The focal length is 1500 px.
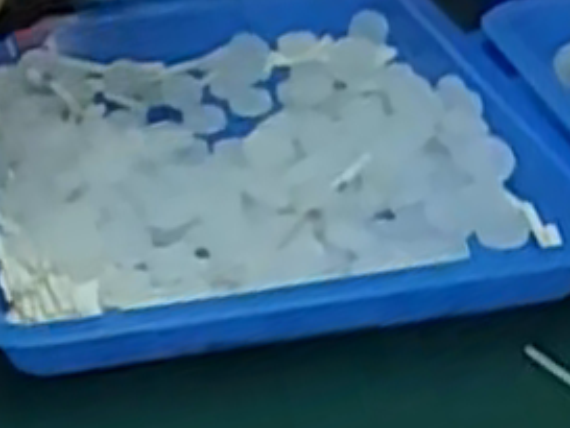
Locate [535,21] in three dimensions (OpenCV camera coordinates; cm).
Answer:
(12.3, -9.5, 76.1)

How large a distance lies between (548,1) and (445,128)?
117 mm

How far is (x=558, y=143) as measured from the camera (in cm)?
65.9

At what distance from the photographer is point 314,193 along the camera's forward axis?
0.64 metres

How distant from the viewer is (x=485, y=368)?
562 mm

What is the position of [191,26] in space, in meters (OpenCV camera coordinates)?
(-0.053, -0.107, 0.850)

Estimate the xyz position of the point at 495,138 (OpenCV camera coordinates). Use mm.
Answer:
(92, -34, 683)

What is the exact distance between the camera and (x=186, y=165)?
68.5 cm

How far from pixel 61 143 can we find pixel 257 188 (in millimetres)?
109

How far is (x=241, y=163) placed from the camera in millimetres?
674

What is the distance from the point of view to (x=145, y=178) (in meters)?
0.67

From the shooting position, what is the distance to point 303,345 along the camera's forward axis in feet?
1.89

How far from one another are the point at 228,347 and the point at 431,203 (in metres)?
0.14

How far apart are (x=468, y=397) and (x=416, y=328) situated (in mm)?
43

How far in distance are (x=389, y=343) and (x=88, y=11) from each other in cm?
32.5

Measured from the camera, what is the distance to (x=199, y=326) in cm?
55.4

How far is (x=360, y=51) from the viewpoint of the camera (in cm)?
81.3

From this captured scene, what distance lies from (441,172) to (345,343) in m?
0.13
